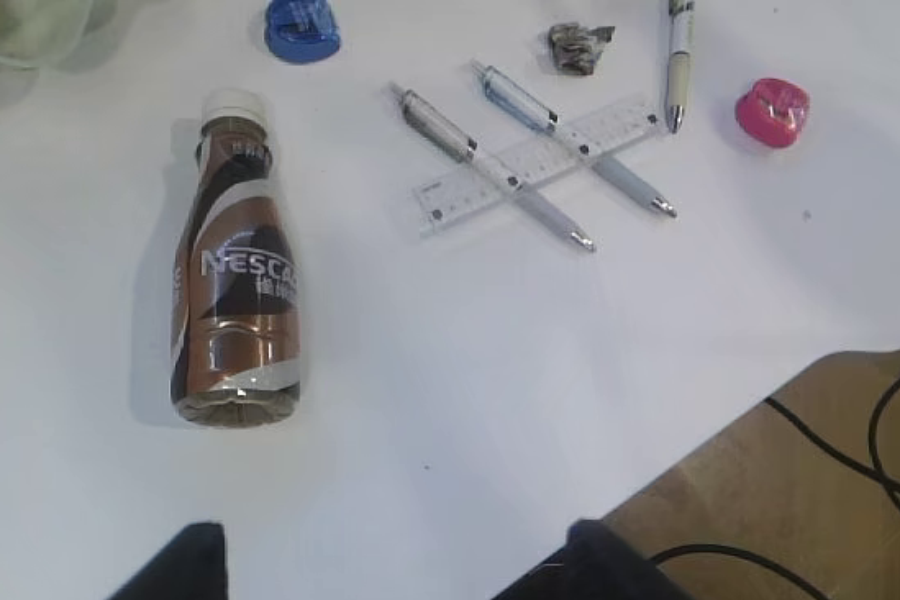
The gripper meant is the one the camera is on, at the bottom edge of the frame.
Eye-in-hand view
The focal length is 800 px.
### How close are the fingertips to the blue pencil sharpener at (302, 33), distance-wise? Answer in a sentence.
Distance from the claw tips to the blue pencil sharpener at (302, 33) is estimated at 16in.

